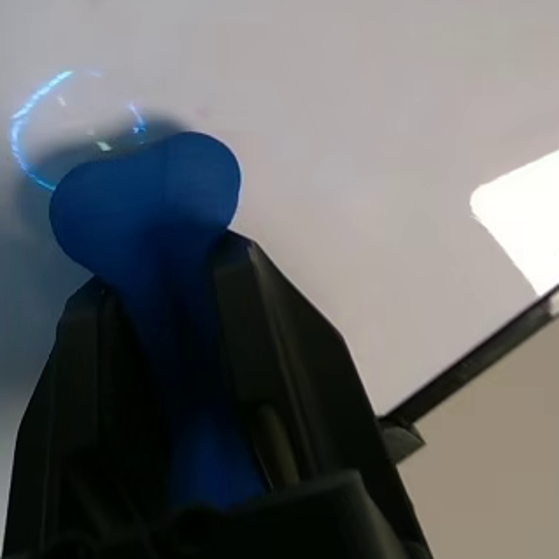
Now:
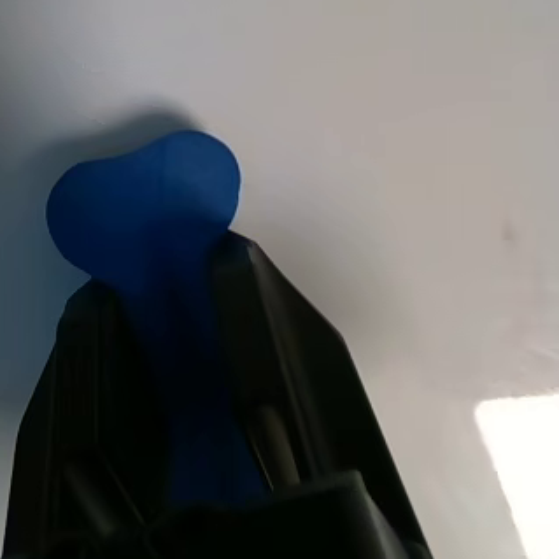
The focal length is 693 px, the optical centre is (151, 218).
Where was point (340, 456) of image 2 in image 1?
on the gripper
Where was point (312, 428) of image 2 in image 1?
on the gripper
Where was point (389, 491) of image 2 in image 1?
on the gripper
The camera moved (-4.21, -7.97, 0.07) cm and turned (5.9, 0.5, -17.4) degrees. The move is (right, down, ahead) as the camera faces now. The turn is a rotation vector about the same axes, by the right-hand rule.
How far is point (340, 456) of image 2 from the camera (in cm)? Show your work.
Match in image 1: it moves with the camera, so can't triangulate
Depth ≈ 8.2 cm
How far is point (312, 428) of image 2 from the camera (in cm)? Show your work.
Match in image 1: it moves with the camera, so can't triangulate
Depth ≈ 8.6 cm
